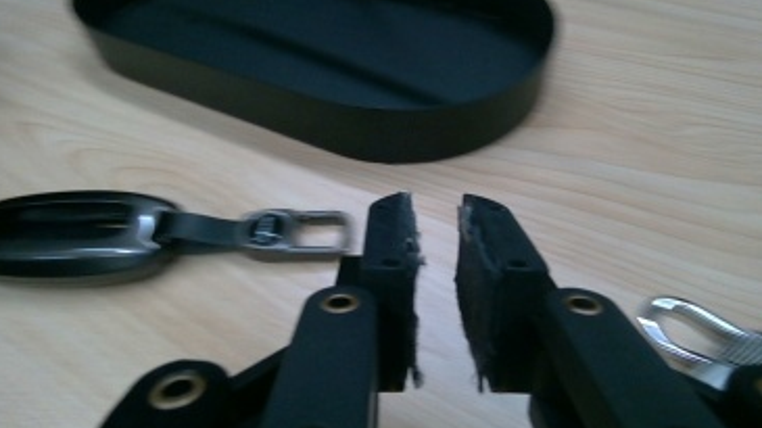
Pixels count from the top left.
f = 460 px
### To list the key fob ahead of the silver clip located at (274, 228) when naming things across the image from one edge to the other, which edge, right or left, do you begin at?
left

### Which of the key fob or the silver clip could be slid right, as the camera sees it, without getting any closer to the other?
the silver clip

